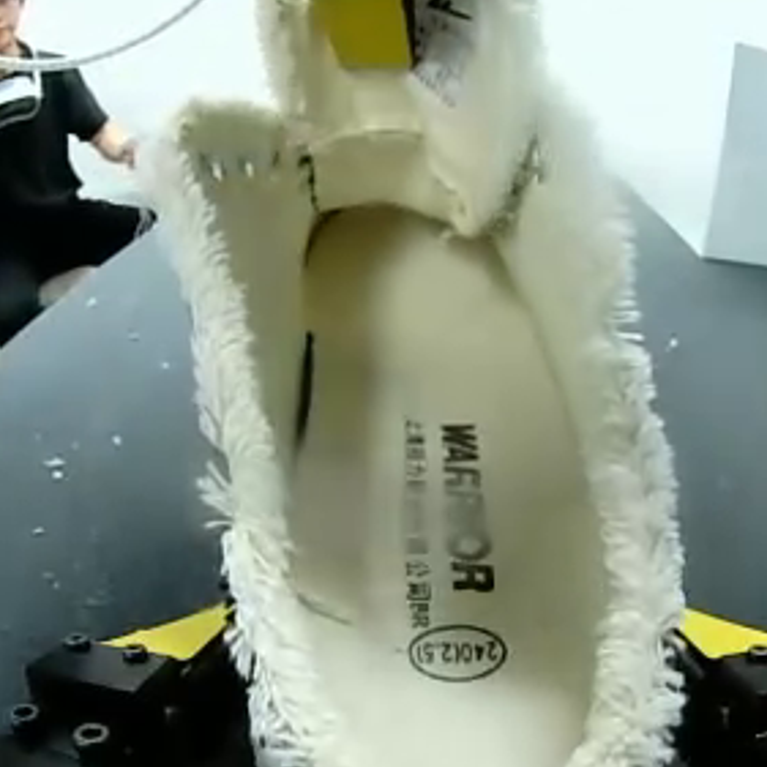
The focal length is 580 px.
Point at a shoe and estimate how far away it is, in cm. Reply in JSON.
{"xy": [440, 487], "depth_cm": 12.9}
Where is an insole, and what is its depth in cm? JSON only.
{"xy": [446, 541], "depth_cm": 12.0}
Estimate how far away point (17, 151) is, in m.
0.880
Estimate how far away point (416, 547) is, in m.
0.119
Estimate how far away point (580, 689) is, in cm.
9.0
